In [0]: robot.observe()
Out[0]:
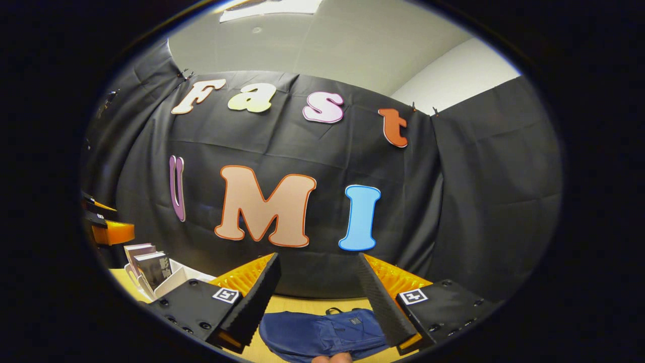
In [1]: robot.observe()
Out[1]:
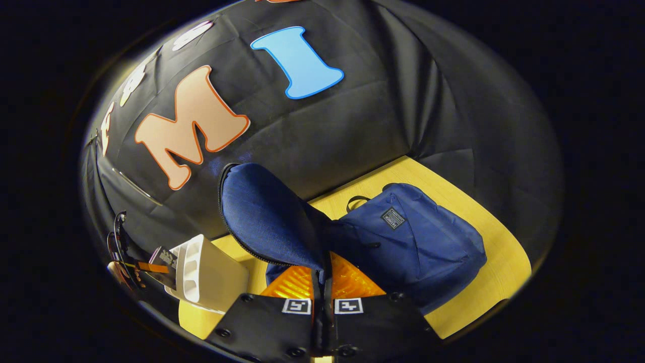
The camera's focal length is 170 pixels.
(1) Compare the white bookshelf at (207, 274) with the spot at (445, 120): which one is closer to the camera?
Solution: white bookshelf at (207, 274)
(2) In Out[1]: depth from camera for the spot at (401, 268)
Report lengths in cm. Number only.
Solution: 19.4
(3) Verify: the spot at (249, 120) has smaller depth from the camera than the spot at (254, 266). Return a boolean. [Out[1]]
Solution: true
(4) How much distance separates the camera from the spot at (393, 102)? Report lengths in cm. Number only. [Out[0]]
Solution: 80.1
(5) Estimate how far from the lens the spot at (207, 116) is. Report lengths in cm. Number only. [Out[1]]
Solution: 29.4
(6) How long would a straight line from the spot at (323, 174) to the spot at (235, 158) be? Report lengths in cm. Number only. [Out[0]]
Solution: 35.2
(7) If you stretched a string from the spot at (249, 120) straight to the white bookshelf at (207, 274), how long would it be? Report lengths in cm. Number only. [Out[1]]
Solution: 41.7
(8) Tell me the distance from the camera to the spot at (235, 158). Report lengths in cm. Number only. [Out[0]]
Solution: 54.3
